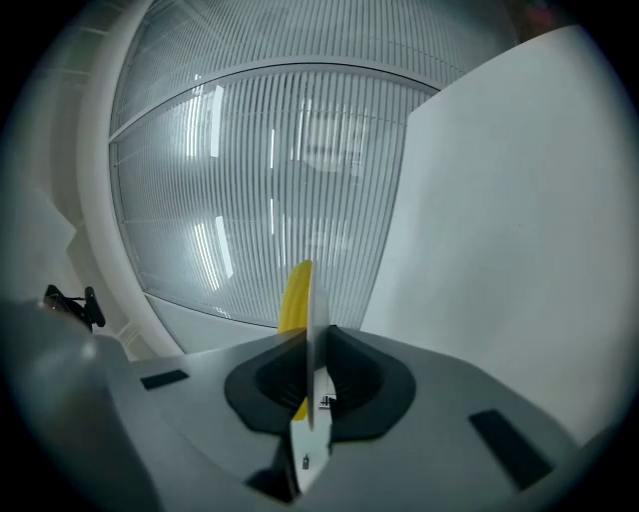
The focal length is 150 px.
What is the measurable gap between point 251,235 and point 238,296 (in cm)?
33.3

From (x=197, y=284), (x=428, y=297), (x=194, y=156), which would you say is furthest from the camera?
(x=197, y=284)

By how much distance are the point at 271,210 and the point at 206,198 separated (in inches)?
10.57

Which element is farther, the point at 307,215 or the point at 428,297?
the point at 307,215

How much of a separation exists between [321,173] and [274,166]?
0.496 feet

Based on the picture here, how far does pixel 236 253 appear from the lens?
0.557 meters

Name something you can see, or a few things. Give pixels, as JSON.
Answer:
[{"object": "plate", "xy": [317, 330]}, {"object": "corn", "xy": [294, 296]}]

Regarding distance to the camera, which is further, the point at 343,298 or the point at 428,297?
the point at 343,298

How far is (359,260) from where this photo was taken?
1.787ft

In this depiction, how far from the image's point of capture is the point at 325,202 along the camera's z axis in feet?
1.526

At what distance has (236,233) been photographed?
520 millimetres

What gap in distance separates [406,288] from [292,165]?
46.8 cm

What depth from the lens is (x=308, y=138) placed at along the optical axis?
37.9 centimetres

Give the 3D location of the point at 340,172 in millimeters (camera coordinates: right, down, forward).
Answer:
(59, -245, 419)

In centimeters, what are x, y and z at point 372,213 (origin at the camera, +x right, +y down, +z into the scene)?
(16.8, -13.3, 47.1)

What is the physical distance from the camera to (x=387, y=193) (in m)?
0.440

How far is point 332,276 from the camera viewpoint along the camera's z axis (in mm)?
580

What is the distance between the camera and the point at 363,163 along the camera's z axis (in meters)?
0.403
